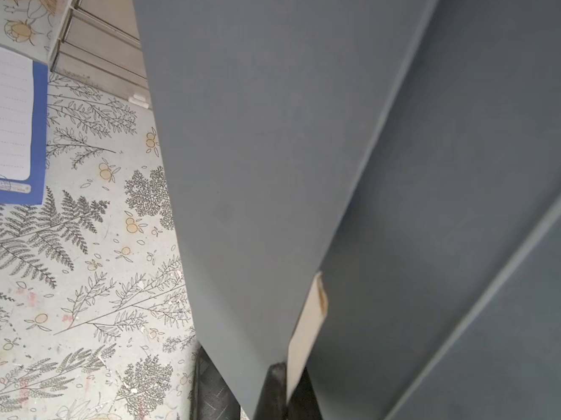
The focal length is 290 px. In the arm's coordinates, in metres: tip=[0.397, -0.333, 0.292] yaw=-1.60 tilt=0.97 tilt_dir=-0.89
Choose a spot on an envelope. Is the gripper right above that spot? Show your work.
Envelope: at (307, 330)
Spot straight below the gripper: (72, 288)
Gap right in the image ≈ -0.015 m (measured parallel to the ground, though from here the point appears right of the landing spot)
Gap up in the image ≈ 0.020 m (measured parallel to the ground, though from here the point appears below the landing spot)
Image right, in the arm's axes = (cos(yaw), sin(yaw)) = (cos(-1.60), sin(-1.60)) = (-0.029, -1.000)
Image up, in the arm's axes = (-sin(yaw), cos(yaw)) = (1.000, -0.029)
Move = gap right · image right + gap up · image up = -0.015 · (-0.029, -1.000) + 0.020 · (1.000, -0.029) = (0.020, 0.014) m
Target = tip + move = (0.397, -0.333) + (0.020, 0.014) = (0.417, -0.319) m
Length of the move = √(0.020² + 0.014²) = 0.024 m
Lined up (within 0.02 m)? 0.024 ≥ 0.02, so no
